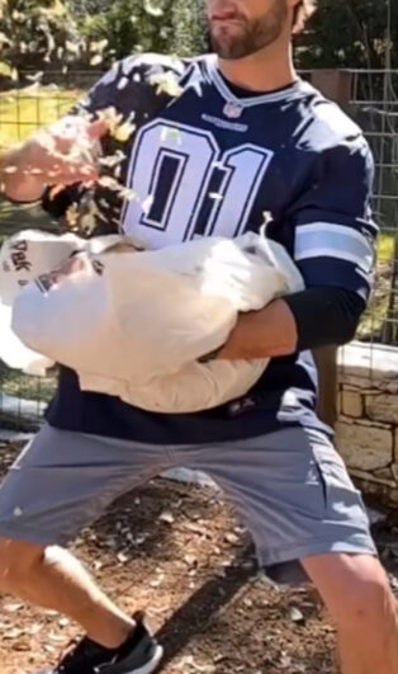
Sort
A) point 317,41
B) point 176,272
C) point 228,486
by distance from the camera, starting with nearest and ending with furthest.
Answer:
point 176,272
point 228,486
point 317,41

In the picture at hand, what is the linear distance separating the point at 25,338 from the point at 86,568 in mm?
1430

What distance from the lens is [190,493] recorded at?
3497 mm

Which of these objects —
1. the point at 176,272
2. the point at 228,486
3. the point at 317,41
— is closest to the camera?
the point at 176,272

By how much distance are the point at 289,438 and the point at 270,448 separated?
4cm

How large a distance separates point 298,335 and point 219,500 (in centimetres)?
184

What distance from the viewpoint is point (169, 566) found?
121 inches

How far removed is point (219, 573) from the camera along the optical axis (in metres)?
3.03

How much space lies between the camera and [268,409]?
1887 mm

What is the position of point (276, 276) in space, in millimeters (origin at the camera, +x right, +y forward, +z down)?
(122, 1695, -96)

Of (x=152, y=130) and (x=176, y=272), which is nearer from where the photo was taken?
(x=176, y=272)

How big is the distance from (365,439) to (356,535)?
1701 millimetres

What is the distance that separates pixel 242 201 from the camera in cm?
181

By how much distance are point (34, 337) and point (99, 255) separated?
0.17 meters

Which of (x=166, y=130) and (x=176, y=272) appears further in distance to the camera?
(x=166, y=130)

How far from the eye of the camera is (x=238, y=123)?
6.11 feet

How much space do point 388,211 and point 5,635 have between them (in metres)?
2.63

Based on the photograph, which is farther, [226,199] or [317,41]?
[317,41]

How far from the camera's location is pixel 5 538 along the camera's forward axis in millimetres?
2013

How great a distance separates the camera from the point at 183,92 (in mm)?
1934

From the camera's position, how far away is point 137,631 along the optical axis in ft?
8.23

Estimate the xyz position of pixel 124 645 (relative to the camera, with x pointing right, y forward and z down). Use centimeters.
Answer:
(-17, 248, 68)

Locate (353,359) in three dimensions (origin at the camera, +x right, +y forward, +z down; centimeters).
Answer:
(49, 349, 7)
